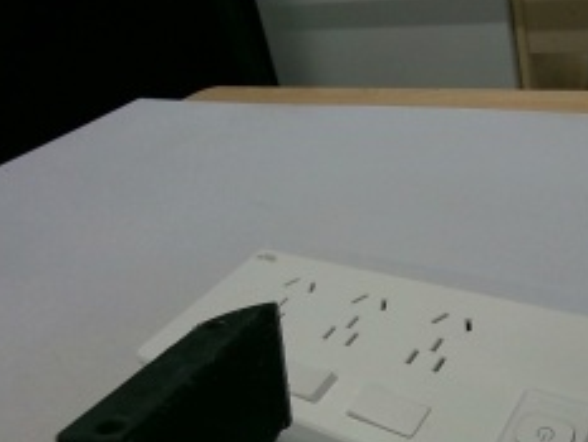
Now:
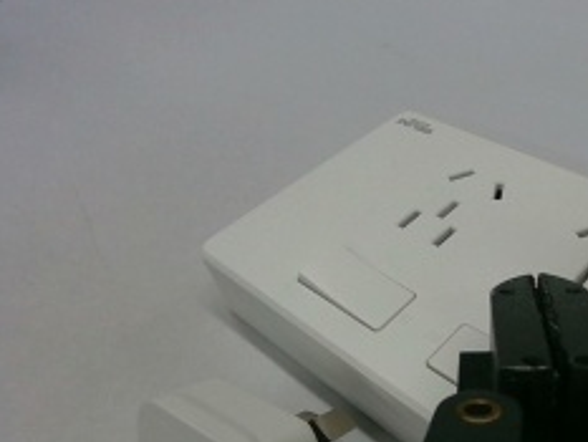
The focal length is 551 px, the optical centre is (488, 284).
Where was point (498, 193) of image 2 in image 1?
[312, 288]
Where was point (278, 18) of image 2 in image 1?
[184, 195]
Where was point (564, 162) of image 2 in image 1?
[372, 261]
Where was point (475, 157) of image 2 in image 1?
[301, 270]
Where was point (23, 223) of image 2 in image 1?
[11, 369]
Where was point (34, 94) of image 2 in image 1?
[4, 283]
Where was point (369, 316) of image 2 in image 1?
hidden
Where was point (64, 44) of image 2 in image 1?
[21, 242]
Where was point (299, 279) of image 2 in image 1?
hidden
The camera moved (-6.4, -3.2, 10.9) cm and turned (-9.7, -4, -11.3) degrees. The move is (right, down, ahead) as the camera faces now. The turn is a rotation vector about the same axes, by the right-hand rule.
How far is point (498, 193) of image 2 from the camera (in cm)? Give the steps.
In image 1: (312, 288)
Lens distortion: small
Without the rotation = (312, 288) rotated by (9.7, 4, 11.3) degrees = (362, 164)
Parallax in x = 362 - 498 = -136 px
Pixels from centre = 362 - 488 = -126 px
Depth = (focal length · move right - pixels from centre · move ahead) / parallax = (551 · (-6.4) - (-126) · 10.9) / (-136) = (-3526.4 - (-1373.4)) / (-136) = -2153 / (-136) = 15.8 cm
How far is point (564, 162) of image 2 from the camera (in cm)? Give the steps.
In image 1: (372, 261)
Lens distortion: small
Without the rotation = (372, 261) rotated by (9.7, 4, 11.3) degrees = (425, 148)
Parallax in x = 425 - 564 = -139 px
Pixels from centre = 425 - 488 = -63 px
Depth = (focal length · move right - pixels from centre · move ahead) / parallax = (551 · (-6.4) - (-63) · 10.9) / (-139) = (-3526.4 - (-686.7)) / (-139) = -2839.7 / (-139) = 20.4 cm
